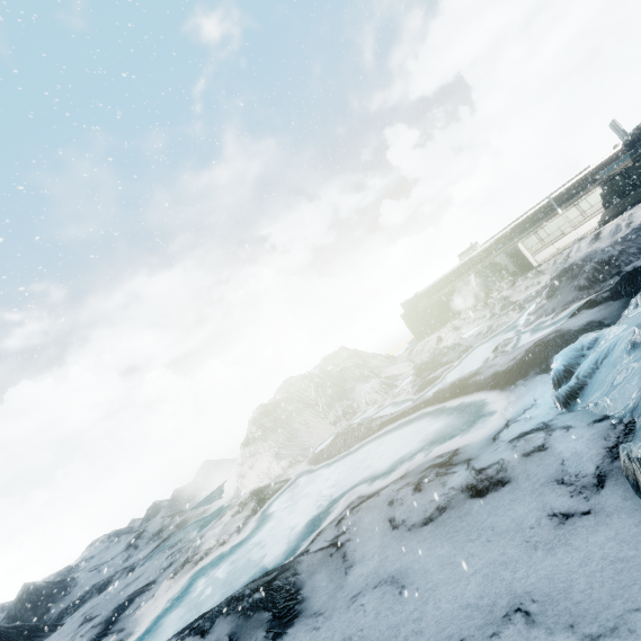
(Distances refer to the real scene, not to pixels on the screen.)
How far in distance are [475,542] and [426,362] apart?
19.5 meters

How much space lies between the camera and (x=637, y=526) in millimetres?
4712

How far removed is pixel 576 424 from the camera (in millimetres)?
7421

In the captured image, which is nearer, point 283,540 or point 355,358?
point 283,540

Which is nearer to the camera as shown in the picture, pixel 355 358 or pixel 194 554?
pixel 194 554

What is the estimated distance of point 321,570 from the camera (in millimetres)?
9154

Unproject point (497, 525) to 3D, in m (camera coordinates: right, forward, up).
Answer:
(3.15, 6.37, -3.67)

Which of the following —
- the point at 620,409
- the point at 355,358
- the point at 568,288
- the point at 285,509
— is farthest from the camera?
the point at 355,358

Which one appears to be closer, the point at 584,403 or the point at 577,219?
the point at 584,403

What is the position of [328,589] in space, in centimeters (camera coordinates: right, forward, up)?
(18, 813, -616)

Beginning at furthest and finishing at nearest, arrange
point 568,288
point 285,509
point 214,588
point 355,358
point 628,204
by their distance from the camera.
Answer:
point 355,358, point 628,204, point 568,288, point 285,509, point 214,588

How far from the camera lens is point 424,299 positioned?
134ft

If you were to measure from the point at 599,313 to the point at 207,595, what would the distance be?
17859mm

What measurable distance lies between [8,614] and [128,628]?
3070 cm

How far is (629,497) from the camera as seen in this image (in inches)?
203

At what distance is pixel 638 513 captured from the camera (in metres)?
4.87

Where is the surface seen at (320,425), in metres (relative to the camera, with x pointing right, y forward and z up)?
(0.01, 30.85, -9.09)

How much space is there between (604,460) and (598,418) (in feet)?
4.74

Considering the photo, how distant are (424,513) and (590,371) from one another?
17.2 feet

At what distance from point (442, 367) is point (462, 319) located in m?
11.6

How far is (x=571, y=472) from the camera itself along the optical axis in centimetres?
622

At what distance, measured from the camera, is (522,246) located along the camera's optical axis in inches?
1324

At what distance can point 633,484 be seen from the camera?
205 inches
